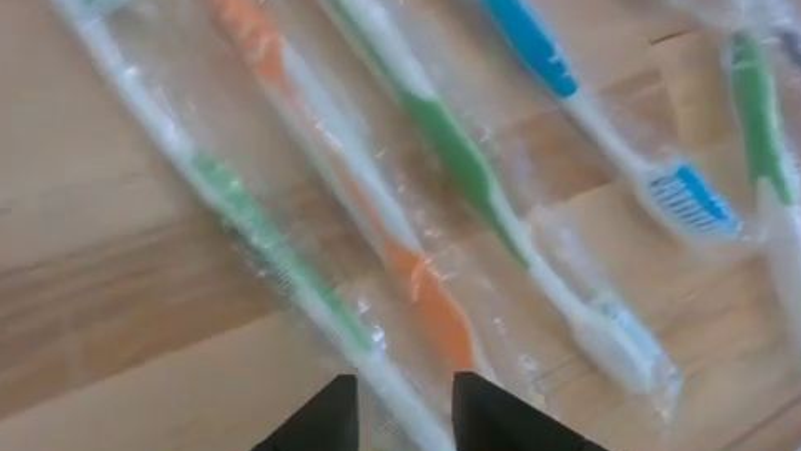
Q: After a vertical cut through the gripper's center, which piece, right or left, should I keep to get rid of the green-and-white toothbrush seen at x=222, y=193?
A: right
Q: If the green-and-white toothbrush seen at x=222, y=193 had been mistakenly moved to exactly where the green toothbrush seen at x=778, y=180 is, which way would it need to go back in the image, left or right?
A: left
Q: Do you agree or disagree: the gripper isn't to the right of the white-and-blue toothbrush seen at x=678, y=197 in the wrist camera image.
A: agree
